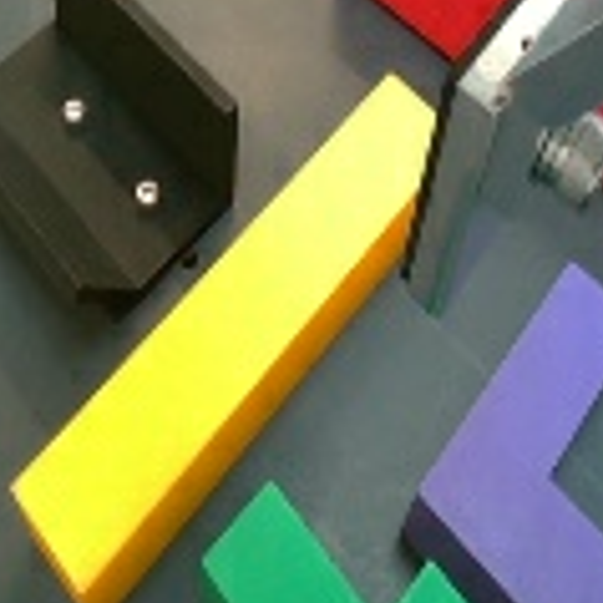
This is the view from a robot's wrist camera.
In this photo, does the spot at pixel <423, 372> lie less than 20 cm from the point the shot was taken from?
No.
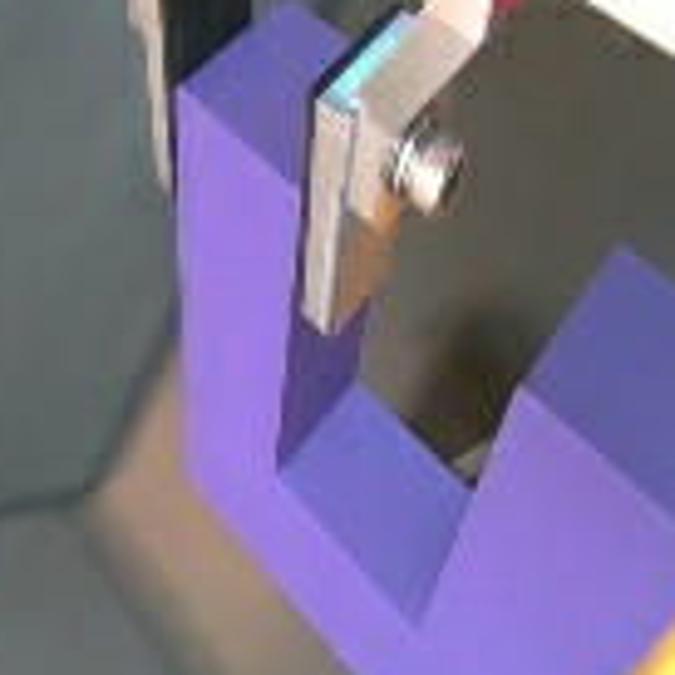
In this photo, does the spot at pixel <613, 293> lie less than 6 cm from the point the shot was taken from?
No.
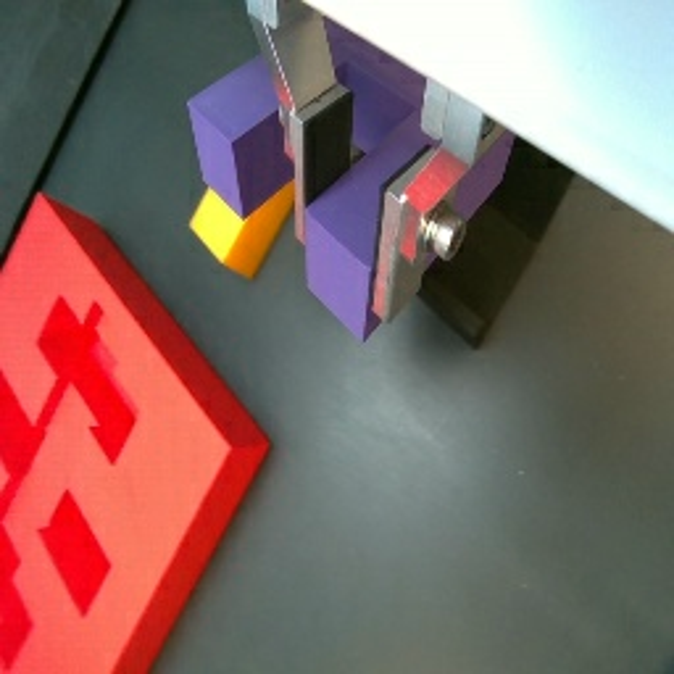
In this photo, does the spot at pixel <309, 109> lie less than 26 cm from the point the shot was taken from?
Yes.
